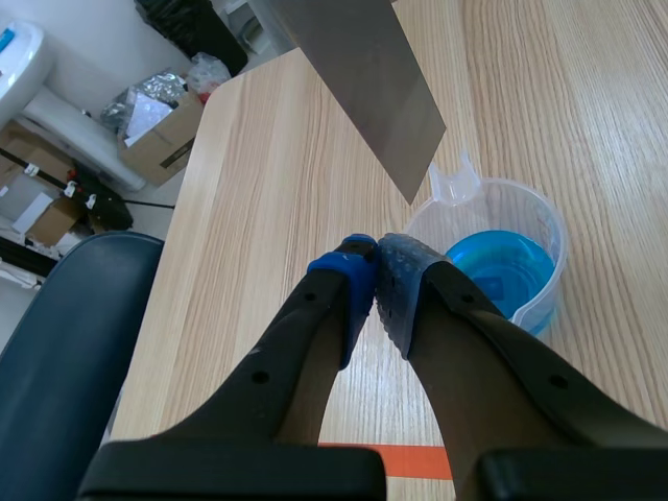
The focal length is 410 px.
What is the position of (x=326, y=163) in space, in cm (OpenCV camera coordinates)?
(-1.3, -10.6, 46.2)

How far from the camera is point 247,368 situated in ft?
0.24

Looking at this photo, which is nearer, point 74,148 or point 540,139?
point 540,139

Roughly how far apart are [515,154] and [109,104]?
7.370 feet

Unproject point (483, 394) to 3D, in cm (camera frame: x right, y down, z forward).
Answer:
(2.8, 2.6, 7.9)

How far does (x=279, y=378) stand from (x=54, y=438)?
1.752ft

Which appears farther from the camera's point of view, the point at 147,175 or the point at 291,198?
the point at 147,175

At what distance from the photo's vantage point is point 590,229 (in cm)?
29.3

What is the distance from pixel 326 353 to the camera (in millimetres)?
93

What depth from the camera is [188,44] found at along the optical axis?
2.03 m

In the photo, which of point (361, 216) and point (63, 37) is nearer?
point (361, 216)

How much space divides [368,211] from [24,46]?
206.9 cm

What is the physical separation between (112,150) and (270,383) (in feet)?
7.65

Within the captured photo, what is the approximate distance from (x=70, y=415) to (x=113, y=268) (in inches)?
7.03

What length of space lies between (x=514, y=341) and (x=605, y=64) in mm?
381

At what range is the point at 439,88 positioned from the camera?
0.43 meters

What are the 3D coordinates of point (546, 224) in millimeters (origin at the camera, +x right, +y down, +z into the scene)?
(121, -19, 237)

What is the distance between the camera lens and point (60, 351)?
19.03 inches

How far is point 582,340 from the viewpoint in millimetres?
264

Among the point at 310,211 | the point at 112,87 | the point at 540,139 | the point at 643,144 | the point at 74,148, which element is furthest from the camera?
the point at 112,87

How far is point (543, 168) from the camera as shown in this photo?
332 mm

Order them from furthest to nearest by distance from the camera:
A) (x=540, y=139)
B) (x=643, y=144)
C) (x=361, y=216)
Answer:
1. (x=361, y=216)
2. (x=540, y=139)
3. (x=643, y=144)

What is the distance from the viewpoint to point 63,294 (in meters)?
0.50
